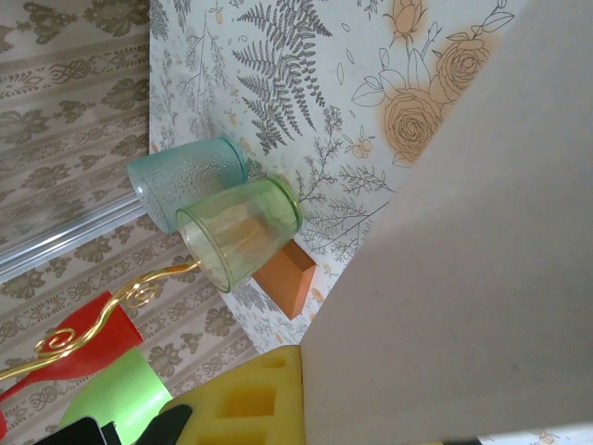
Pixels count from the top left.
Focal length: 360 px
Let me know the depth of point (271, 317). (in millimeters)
562 mm from the camera.

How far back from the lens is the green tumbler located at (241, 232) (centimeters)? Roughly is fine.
About 29 cm from the camera.

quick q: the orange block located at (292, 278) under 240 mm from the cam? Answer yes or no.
no

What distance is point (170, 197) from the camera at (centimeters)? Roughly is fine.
32 cm.

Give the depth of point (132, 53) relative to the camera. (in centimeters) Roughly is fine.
It's about 43 cm away.

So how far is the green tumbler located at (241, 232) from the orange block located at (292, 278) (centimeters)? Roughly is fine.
I get 11 cm.

